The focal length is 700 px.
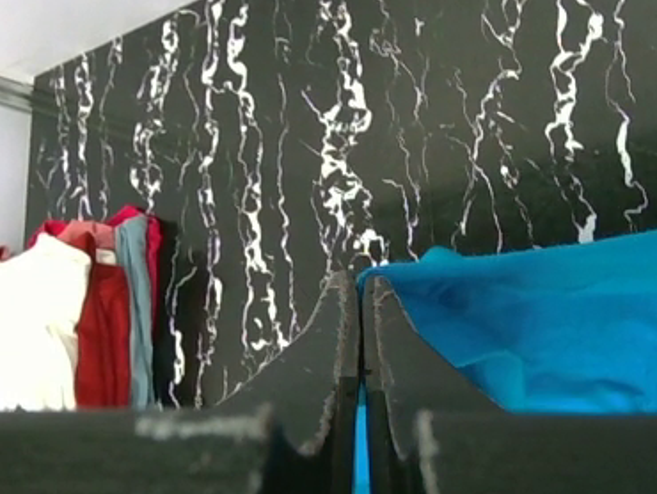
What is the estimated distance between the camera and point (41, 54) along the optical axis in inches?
35.63

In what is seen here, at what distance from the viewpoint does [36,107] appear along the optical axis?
3.133 feet

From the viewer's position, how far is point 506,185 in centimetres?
54.1

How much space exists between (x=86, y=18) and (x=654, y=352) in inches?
28.15

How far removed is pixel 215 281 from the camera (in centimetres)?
71.2

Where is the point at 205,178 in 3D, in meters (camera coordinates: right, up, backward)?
(-0.130, 0.073, -0.744)

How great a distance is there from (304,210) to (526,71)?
0.785 ft

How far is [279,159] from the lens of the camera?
68.5cm

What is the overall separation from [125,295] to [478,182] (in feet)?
1.252

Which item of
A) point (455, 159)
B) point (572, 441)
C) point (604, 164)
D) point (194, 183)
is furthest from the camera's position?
point (194, 183)

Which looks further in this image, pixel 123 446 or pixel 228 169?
pixel 228 169

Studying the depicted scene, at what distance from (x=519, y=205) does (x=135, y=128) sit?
0.485m

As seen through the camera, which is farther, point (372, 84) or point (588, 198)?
point (372, 84)

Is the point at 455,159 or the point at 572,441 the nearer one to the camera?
the point at 572,441

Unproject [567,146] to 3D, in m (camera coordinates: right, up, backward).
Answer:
(0.182, 0.076, -0.516)

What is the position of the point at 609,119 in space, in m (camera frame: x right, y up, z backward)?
(0.209, 0.094, -0.499)

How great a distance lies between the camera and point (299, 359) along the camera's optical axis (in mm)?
97

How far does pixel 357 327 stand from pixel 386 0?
0.578 metres

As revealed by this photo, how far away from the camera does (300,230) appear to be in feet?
2.156

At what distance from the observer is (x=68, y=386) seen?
68.4 centimetres

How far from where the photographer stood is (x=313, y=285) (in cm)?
64.0

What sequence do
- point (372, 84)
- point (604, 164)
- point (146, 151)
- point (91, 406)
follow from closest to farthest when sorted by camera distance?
point (604, 164) → point (372, 84) → point (91, 406) → point (146, 151)

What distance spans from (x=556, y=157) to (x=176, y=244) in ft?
1.358
